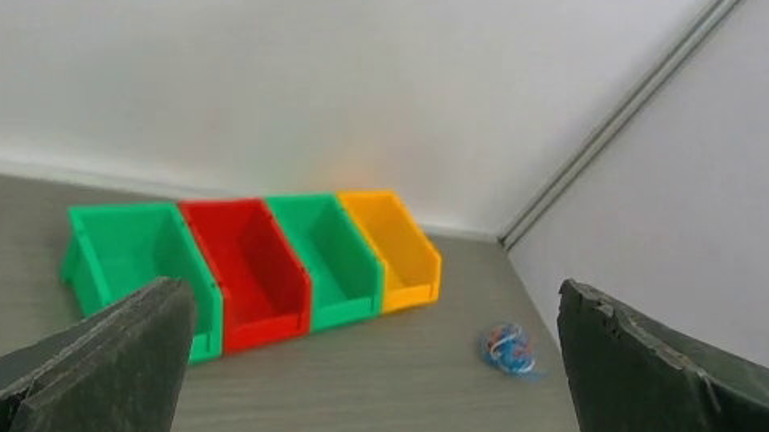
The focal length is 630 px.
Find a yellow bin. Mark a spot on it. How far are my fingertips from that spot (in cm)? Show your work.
Where the fingertips would meet: at (374, 291), depth: about 14.9 cm
Yellow bin: at (410, 259), depth: about 94.9 cm
Forward = object depth - fingertip depth = 94.9 - 14.9 = 80.0 cm
Right of the fingertips: about 3.6 cm
Down from the fingertips: about 5.0 cm
Total distance = sqrt(forward^2 + right^2 + down^2) = sqrt(80.0^2 + 3.6^2 + 5.0^2) = 80.2 cm
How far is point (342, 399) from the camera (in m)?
0.75
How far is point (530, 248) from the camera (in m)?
1.19
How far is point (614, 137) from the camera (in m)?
1.07
